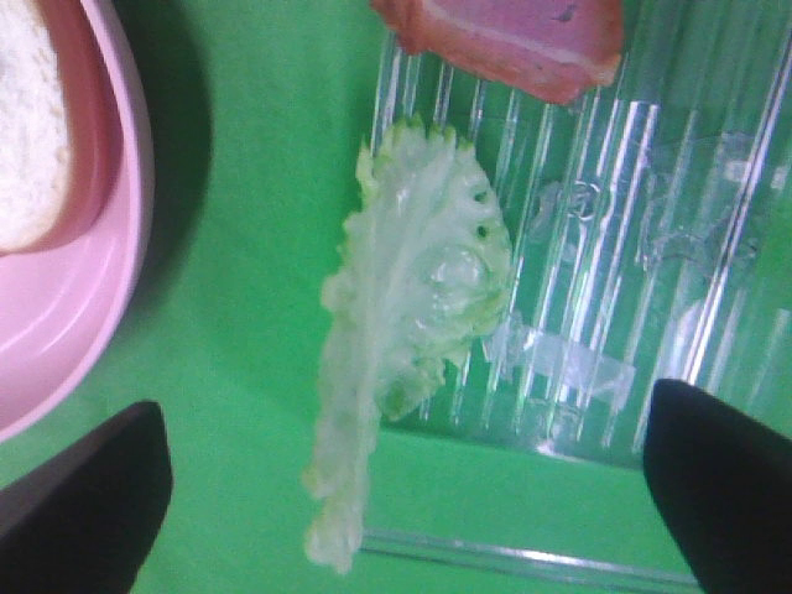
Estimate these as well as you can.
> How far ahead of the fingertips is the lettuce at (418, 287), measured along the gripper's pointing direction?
Roughly 8.0 centimetres.
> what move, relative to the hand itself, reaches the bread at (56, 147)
Left: 9.3 centimetres / up: 4.3 centimetres / forward: 7.6 centimetres.
